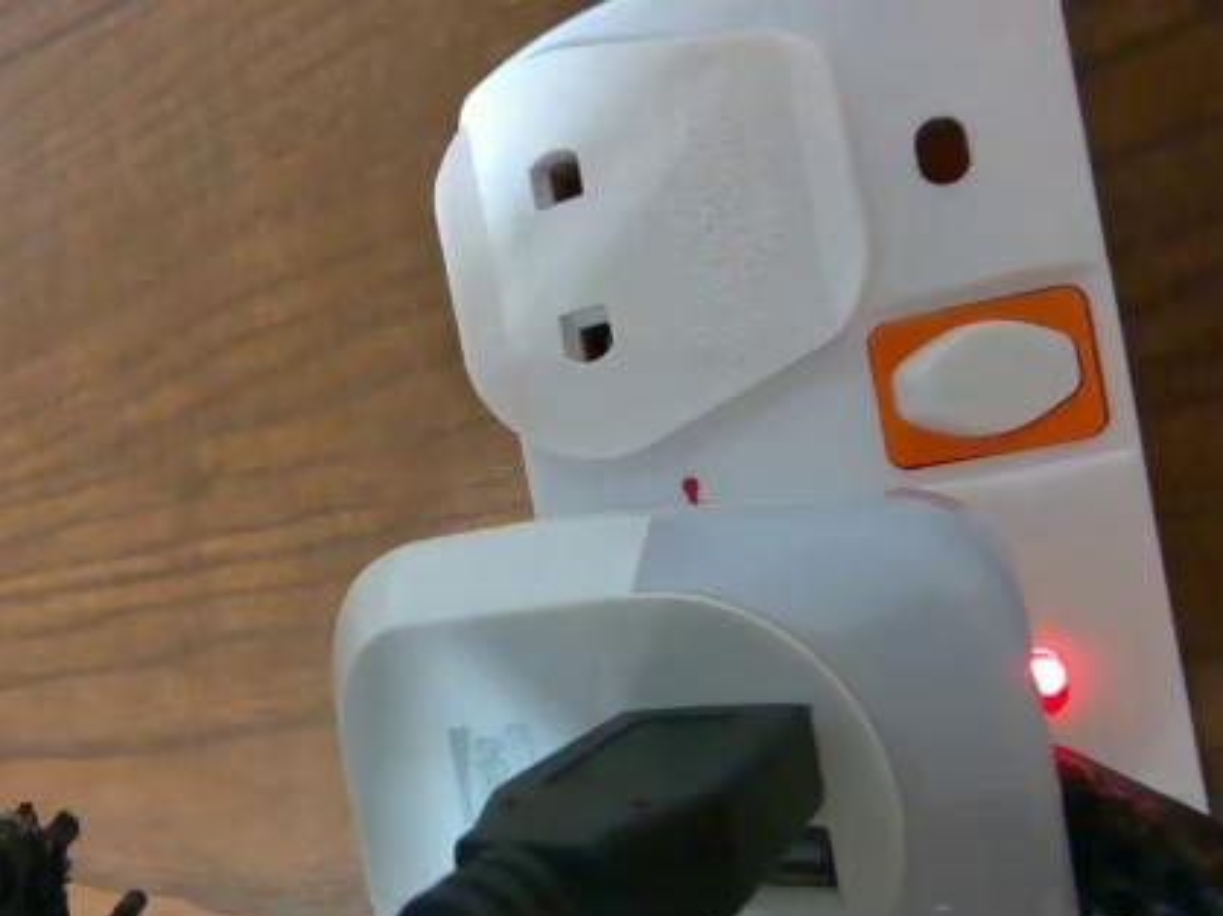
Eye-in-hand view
Any idea how wide the orange switch is in centimeters? 2.1 cm
Which one is more in the foreground, the orange switch or the white adapter? The white adapter
